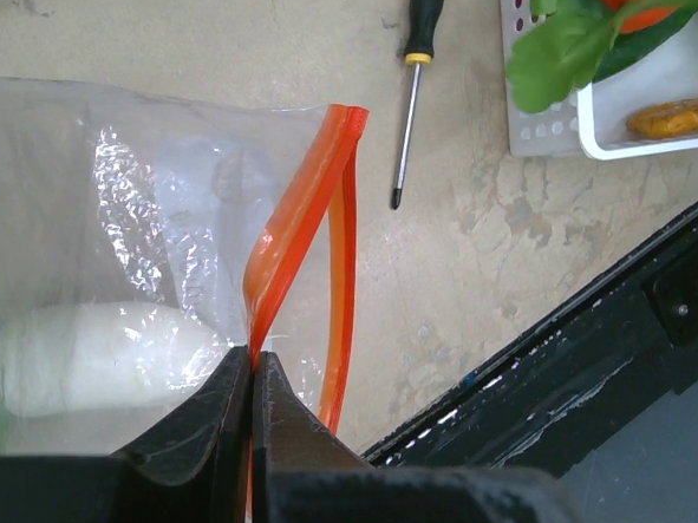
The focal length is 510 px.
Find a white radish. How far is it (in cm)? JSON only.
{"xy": [95, 354], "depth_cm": 31.6}
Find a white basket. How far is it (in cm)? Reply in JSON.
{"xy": [692, 67], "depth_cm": 41.1}
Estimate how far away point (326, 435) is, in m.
0.09
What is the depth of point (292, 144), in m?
0.34
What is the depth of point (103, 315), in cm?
32.0
